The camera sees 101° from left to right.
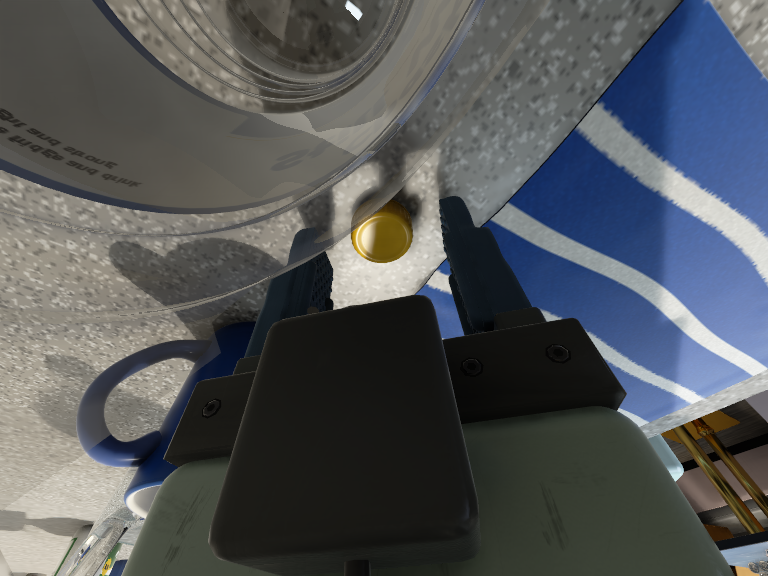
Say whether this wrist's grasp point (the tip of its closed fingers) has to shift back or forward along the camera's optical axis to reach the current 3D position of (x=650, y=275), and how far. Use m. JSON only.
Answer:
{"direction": "forward", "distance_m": 0.036}

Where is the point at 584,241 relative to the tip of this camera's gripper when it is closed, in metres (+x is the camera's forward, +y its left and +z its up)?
(0.018, -0.111, 0.001)

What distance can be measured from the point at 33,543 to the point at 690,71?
959 millimetres

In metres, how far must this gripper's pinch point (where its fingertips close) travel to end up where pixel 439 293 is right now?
0.058

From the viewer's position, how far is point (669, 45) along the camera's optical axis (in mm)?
118

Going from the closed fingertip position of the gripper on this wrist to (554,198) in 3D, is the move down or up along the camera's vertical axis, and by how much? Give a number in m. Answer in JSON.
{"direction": "up", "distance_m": 0.019}

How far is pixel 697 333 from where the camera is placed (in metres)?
0.229

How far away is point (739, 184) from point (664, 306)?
8.4cm

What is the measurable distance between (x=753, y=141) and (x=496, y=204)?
0.372ft

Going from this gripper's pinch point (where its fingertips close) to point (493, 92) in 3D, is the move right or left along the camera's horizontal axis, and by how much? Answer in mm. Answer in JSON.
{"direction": "right", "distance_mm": 45}

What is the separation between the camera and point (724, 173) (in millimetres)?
152

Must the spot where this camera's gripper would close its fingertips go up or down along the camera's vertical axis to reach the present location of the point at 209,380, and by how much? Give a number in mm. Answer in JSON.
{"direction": "down", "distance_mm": 49}

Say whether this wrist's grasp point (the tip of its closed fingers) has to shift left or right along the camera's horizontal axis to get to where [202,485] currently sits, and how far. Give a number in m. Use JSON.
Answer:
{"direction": "left", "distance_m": 0.034}

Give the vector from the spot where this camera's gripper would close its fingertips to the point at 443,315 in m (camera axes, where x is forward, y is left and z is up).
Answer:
(0.051, -0.040, -0.043)

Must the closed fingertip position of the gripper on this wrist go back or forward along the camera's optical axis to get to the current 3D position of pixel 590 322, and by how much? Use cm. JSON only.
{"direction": "forward", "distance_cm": 6.1}

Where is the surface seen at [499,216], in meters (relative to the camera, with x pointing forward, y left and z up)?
(0.161, -0.059, 0.036)

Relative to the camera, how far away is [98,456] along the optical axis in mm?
137

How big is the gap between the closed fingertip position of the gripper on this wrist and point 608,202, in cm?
11.6

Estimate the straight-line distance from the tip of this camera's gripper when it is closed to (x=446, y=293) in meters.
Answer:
0.062

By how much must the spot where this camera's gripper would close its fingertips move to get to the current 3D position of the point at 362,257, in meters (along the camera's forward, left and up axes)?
(0.021, 0.011, -0.008)
